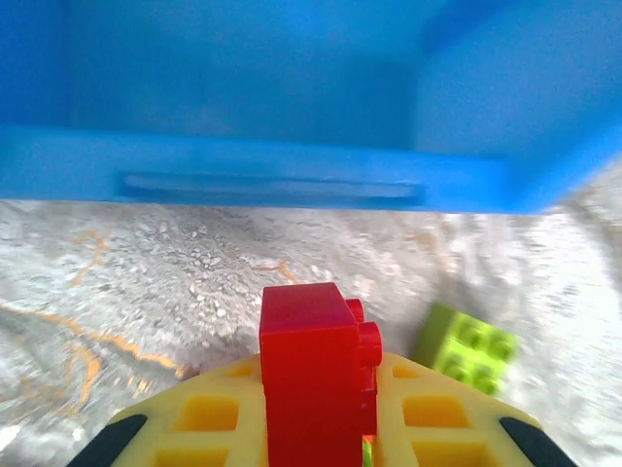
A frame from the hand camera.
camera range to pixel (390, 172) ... 9.7 centimetres
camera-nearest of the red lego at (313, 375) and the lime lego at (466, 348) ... the red lego
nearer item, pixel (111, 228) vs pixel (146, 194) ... pixel (146, 194)
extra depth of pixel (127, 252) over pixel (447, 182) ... 3.4 centimetres
